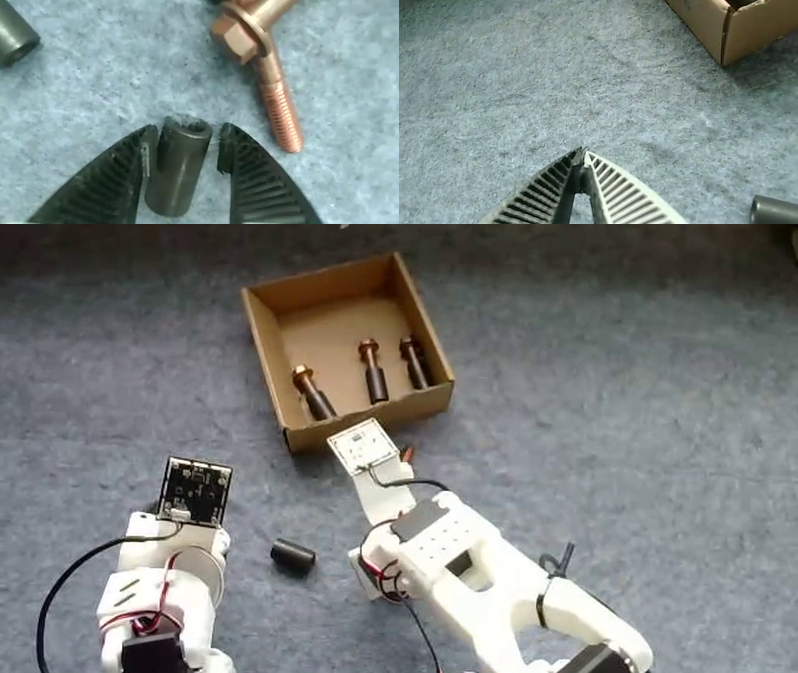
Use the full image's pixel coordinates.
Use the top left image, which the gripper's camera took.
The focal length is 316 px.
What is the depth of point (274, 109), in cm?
11.3
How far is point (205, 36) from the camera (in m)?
0.114
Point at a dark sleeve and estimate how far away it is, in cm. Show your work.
Position in the image: (178, 166)
Opposite edges: (156, 160), (200, 173)
Span in pixels = √((200 - 156)² + (173 - 160)²) = 46 px
Real span ≈ 1.7 cm
Distance from the camera = focal length × real span / span in pixels = 316 × 1.7 / 46 = 11.7 cm
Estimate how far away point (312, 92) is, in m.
0.117
